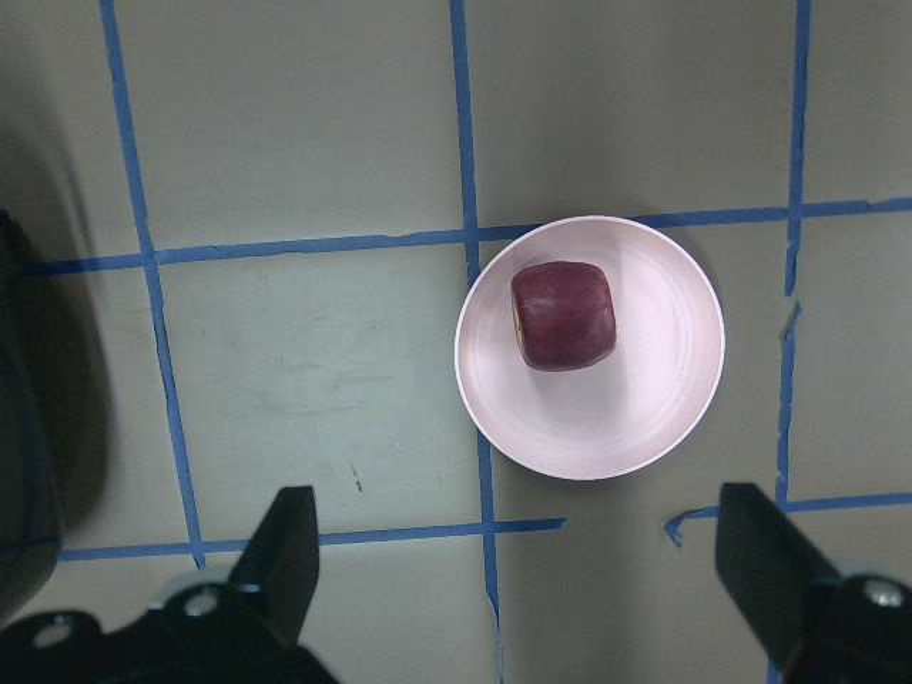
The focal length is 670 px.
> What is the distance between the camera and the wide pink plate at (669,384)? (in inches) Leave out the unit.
20.0
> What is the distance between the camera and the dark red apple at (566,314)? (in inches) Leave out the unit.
16.7
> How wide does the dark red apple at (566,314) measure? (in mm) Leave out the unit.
65
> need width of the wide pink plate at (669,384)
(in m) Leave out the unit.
0.196
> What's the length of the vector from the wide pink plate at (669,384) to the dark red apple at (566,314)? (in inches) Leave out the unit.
5.3
